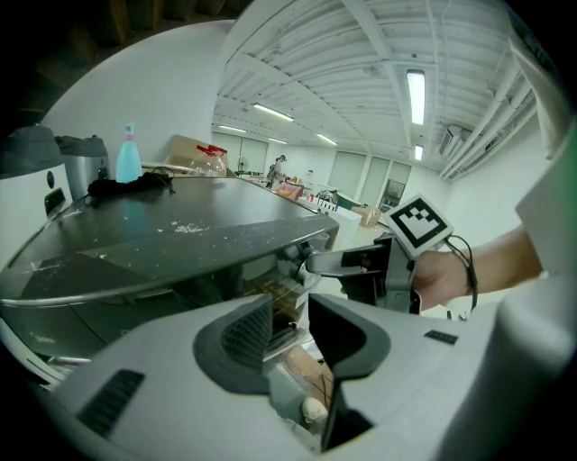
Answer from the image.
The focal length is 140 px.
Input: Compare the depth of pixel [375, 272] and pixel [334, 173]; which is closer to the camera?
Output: pixel [375, 272]
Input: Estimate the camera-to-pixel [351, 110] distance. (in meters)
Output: 2.34
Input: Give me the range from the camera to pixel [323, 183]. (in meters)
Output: 5.58
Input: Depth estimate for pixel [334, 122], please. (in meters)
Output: 3.23
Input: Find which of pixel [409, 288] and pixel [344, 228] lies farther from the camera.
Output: pixel [344, 228]
